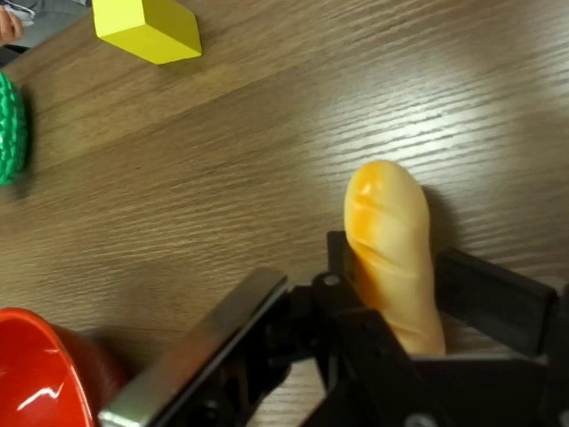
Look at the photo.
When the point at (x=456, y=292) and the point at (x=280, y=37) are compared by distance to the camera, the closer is the point at (x=456, y=292).
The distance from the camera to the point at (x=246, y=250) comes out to 22 cm.
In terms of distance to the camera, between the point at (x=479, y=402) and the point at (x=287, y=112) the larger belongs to the point at (x=287, y=112).
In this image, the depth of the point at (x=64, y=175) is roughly 32 cm.
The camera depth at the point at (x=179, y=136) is 26 cm.
